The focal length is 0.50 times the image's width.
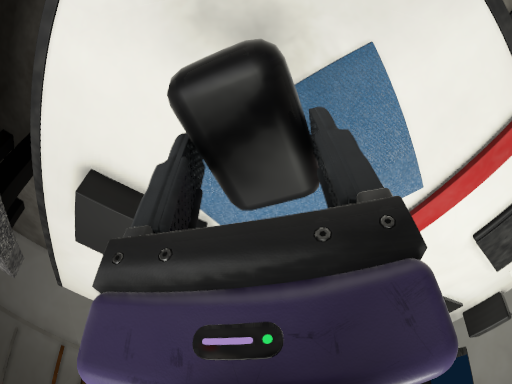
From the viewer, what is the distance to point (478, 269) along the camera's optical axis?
2.133 feet

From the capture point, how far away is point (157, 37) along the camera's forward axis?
0.24 m

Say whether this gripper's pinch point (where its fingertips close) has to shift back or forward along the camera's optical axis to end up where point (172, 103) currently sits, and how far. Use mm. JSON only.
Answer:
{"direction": "back", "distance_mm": 32}

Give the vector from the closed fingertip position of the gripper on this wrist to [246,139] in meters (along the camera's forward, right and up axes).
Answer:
(-0.022, -0.003, -0.005)

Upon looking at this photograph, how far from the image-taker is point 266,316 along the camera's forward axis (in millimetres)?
48

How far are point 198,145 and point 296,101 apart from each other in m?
0.06

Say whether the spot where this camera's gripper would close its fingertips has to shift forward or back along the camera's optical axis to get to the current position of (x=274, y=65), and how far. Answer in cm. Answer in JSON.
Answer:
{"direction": "back", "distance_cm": 4.6}

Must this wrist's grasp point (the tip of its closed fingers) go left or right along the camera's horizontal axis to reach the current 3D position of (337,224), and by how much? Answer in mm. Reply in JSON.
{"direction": "right", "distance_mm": 23}

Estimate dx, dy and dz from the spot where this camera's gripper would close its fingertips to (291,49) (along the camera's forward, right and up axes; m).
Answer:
(0.104, 0.042, 0.129)

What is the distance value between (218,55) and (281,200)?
0.09 m

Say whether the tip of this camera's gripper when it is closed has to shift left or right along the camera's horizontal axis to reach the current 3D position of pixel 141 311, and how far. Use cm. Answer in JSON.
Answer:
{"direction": "left", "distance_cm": 2.7}

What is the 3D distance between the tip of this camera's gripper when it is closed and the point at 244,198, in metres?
0.04

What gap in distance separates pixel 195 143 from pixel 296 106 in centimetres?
5.8

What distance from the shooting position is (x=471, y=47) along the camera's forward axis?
0.699ft

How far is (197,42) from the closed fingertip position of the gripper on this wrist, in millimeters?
183

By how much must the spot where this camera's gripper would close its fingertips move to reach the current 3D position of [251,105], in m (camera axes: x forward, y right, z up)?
(-0.035, -0.001, 0.009)

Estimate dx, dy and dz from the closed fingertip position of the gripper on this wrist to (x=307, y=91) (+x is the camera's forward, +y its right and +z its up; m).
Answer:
(0.137, 0.064, 0.090)

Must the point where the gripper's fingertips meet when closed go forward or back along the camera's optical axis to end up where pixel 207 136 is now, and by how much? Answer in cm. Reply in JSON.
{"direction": "back", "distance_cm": 2.3}

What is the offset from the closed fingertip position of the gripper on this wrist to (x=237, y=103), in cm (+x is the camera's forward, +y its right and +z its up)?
(-3.6, -0.7, 1.0)

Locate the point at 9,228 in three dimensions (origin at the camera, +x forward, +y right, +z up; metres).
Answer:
(0.649, -0.962, -0.142)
